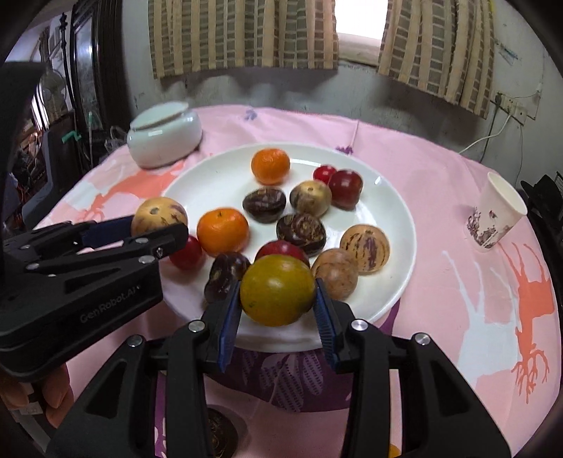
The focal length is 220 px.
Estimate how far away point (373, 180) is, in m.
0.23
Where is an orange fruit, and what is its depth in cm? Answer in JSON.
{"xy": [223, 231], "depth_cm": 16.9}
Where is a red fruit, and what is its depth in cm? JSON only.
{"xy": [276, 247], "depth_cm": 14.8}
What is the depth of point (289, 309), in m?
0.09
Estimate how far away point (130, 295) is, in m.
0.06
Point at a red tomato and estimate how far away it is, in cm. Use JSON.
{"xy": [190, 258], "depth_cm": 16.4}
